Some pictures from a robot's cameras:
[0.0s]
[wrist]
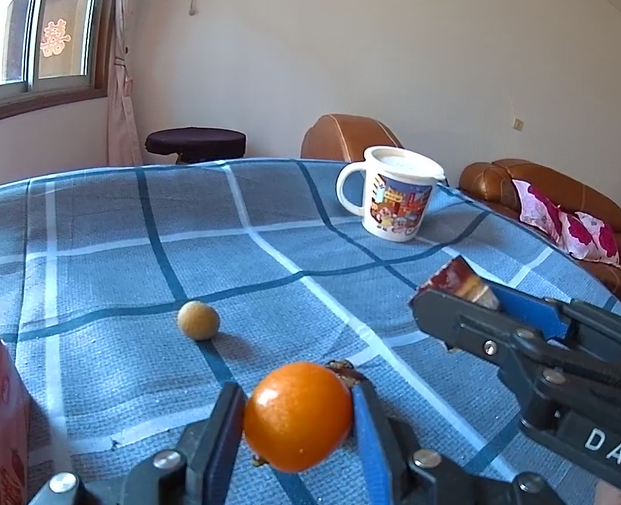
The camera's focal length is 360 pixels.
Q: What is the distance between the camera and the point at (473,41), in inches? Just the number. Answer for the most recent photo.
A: 82.3
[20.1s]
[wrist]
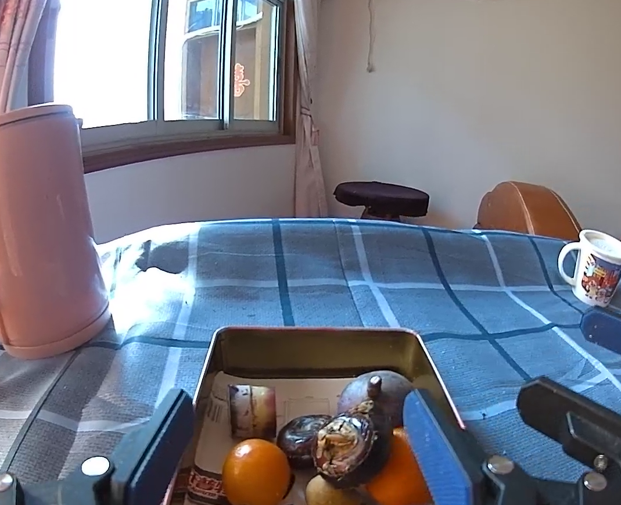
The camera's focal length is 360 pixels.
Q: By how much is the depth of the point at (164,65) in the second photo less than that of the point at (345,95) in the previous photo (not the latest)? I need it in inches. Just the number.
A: 39.8
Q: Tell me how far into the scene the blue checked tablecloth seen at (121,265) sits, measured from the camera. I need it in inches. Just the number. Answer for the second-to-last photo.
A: 11.2
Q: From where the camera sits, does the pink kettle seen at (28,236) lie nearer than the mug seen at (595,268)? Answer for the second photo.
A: Yes.
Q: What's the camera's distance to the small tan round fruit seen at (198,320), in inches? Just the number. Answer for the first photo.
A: 8.5
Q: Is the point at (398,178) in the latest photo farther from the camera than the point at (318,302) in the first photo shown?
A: Yes.
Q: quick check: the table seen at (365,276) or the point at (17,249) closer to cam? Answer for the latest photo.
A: point at (17,249)
